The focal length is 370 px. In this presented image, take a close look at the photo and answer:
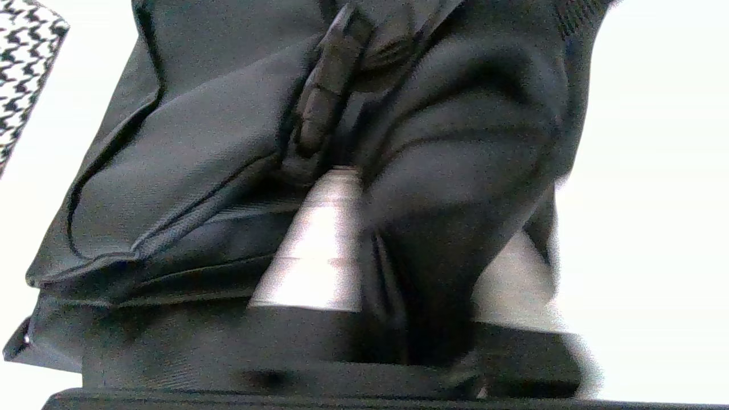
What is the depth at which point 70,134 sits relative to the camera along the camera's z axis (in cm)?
35.1

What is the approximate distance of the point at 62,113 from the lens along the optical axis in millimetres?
358

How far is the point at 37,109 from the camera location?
355mm

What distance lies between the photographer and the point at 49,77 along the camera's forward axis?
361mm

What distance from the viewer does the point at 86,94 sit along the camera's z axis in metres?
0.364

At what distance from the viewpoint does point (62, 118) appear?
356 millimetres

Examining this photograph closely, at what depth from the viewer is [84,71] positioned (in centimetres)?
37.0
